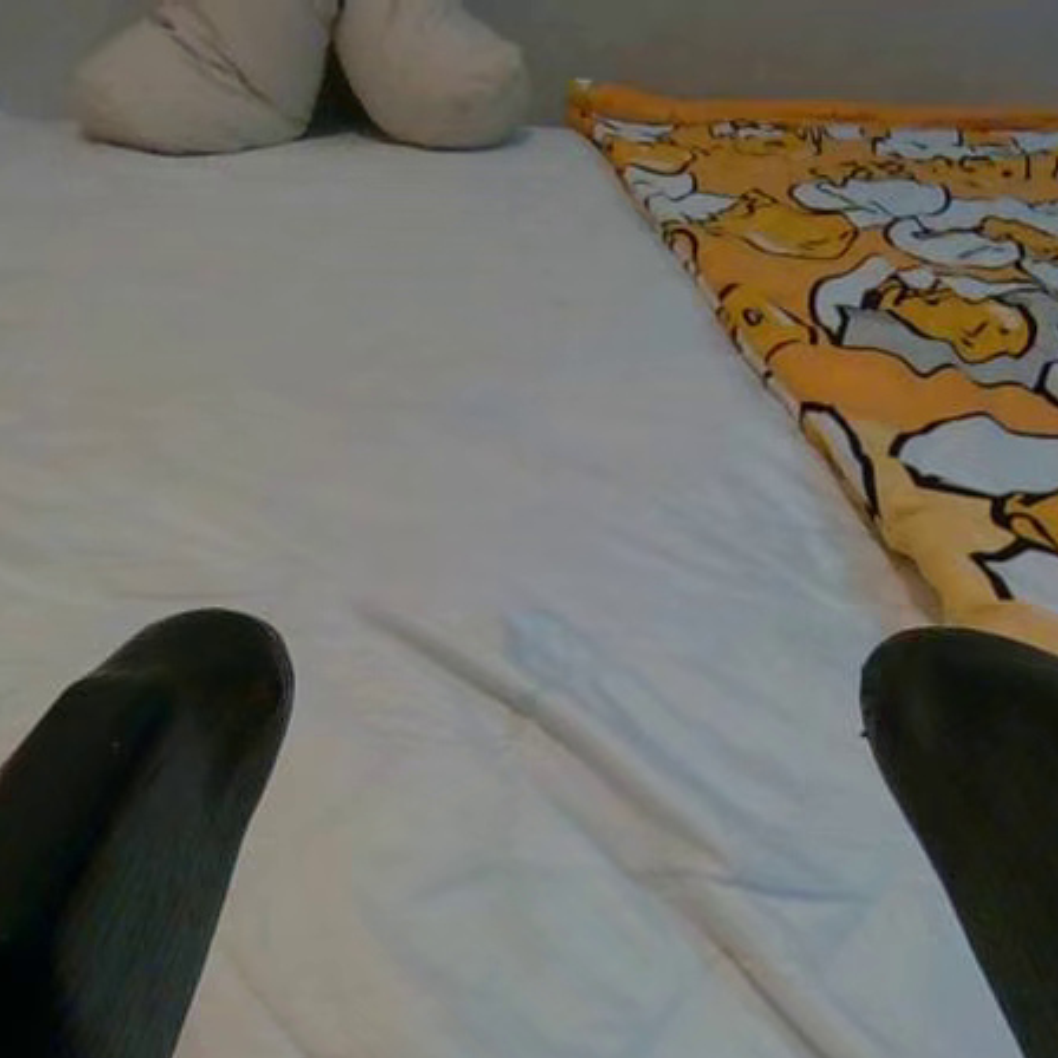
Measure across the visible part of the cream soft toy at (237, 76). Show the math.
Actual size ≈ 43.1 cm
Edge pixels: (76, 76), (525, 76)
Apparent size = 525 − 76 = 449 px
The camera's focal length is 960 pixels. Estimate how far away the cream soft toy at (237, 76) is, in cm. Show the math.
Depth = focal length × actual size ÷ apparent size = 960 × 43.1 ÷ 449 = 92.2 cm
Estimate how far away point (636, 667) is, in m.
0.360
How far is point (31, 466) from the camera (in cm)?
45.4
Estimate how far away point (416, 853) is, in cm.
28.8
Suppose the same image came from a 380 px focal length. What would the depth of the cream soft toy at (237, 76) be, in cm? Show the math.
Depth = focal length × actual size ÷ apparent size = 380 × 43.1 ÷ 449 = 36.5 cm
